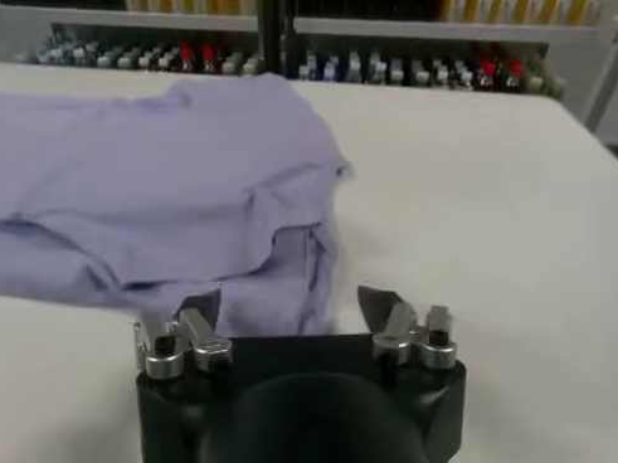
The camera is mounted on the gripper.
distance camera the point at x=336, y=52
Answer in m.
approximately 1.503 metres
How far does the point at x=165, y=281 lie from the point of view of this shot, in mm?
approximately 273 millimetres
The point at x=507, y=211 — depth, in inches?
approximately 13.7 inches
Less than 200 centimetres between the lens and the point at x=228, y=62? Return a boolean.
true
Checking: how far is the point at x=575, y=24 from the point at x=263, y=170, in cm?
approximately 129.9 centimetres
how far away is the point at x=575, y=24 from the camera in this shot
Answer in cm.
approximately 122.8 centimetres
